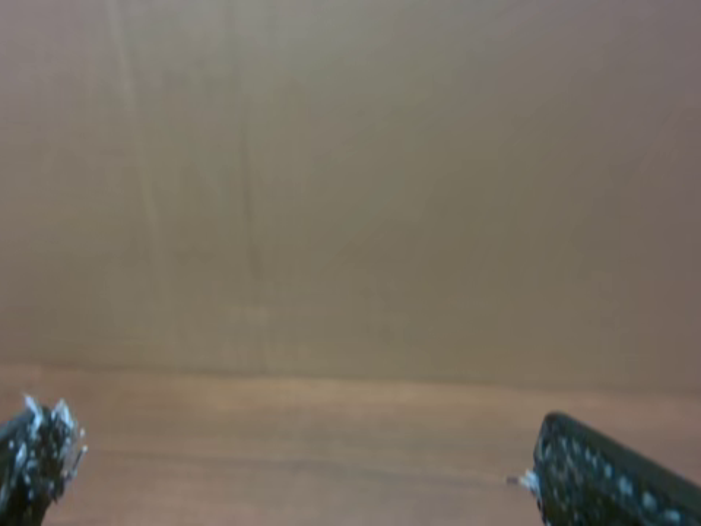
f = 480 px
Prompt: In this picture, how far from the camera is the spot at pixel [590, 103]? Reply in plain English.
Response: The camera depth at the spot at pixel [590, 103] is 52.8 cm.

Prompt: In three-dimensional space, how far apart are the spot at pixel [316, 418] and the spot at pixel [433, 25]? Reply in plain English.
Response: The spot at pixel [316, 418] and the spot at pixel [433, 25] sit about 49.3 cm from each other.

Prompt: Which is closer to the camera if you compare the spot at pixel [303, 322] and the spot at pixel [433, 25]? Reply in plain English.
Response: Of the spot at pixel [303, 322] and the spot at pixel [433, 25], nearest the camera position is the spot at pixel [433, 25].

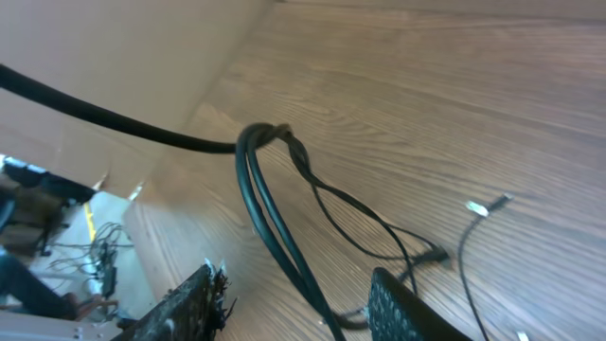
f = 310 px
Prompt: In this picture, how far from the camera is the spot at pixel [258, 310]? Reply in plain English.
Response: The camera depth at the spot at pixel [258, 310] is 51.5 cm.

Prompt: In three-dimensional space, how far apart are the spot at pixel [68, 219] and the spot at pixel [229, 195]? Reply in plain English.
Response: The spot at pixel [68, 219] and the spot at pixel [229, 195] sit about 354.0 cm from each other.

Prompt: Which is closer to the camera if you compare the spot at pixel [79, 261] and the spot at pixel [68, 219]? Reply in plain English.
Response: Of the spot at pixel [79, 261] and the spot at pixel [68, 219], nearest the camera position is the spot at pixel [79, 261].

